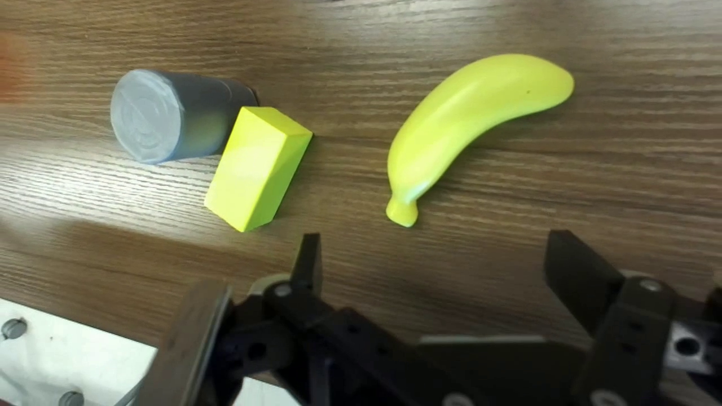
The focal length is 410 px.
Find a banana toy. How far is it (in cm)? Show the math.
Location: (512, 85)
Opposite edges: (390, 183), (542, 59)
Apparent size = √((542 − 390)² + (183 − 59)²) = 196 px
True size ≈ 8.4 cm
Distance = focal length × true size ÷ apparent size = 410 × 8.4 ÷ 196 = 17.6 cm
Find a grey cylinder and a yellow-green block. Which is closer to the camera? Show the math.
Grey cylinder: at (174, 109), depth ≈ 18.6 cm
Yellow-green block: at (269, 138), depth ≈ 20.9 cm
Comparison: 18.6 < 20.9
Closer: grey cylinder
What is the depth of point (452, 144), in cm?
18.3
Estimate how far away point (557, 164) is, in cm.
19.3
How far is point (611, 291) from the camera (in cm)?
12.5
